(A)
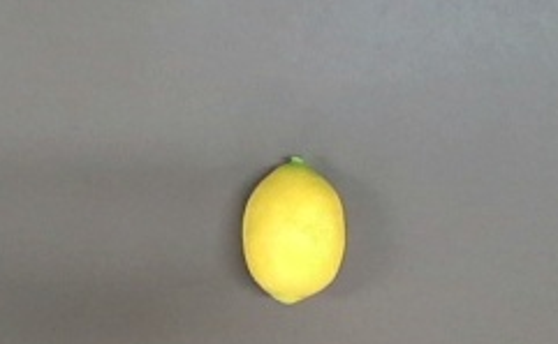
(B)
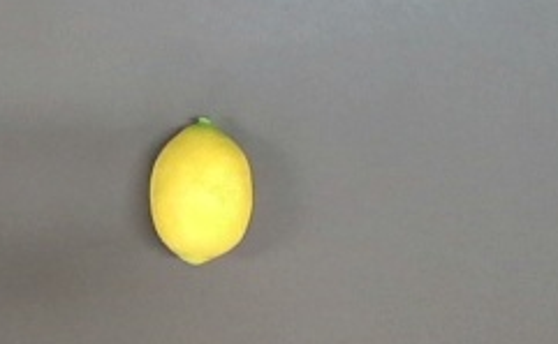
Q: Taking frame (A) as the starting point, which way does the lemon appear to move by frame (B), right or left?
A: Left.
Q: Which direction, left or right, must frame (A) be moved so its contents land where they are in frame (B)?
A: Left.
